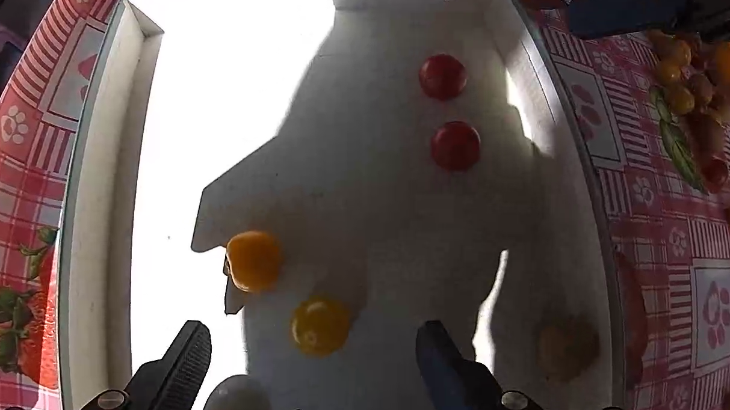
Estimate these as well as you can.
Question: Width across the yellow fruit seen at (320, 325), please.
A: 21 mm
B: 39 mm
Answer: A

Question: How distant is the shallow white box seen at (111, 156) from the yellow fruit seen at (320, 325)?
A: 122 mm
B: 66 mm
Answer: A

Question: Measure the width of the orange fruit seen at (254, 260) from the image.
A: 20 mm
B: 50 mm
C: 32 mm
Answer: A

